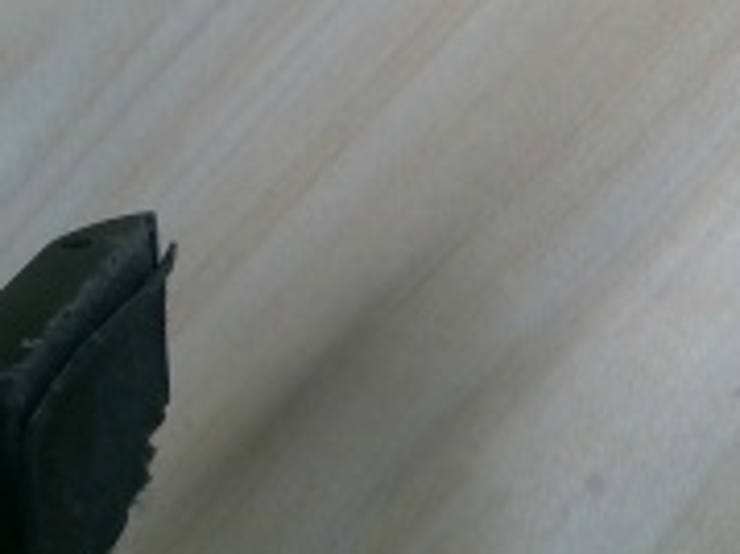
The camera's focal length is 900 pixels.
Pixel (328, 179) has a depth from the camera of 5.9 in.
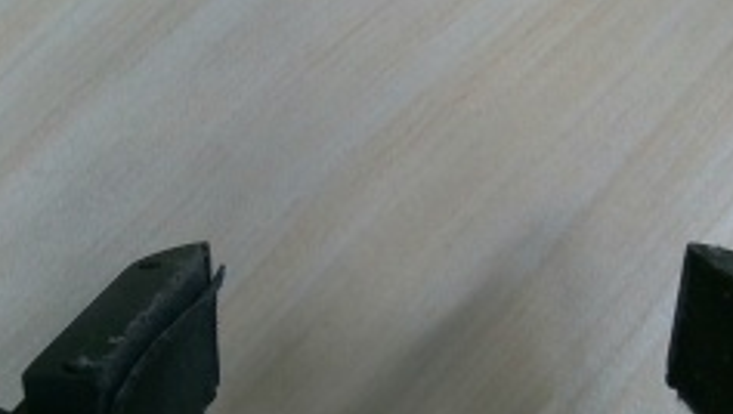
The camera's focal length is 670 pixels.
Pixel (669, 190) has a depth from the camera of 5.3 in.
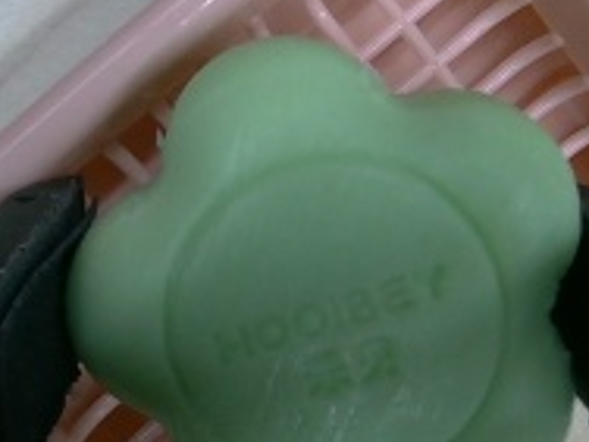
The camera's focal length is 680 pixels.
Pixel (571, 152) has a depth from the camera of 4.7 in.
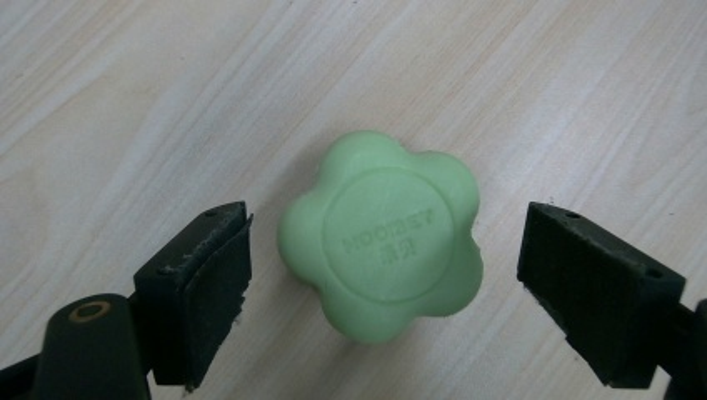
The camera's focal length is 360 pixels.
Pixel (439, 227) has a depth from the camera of 4.1 in.
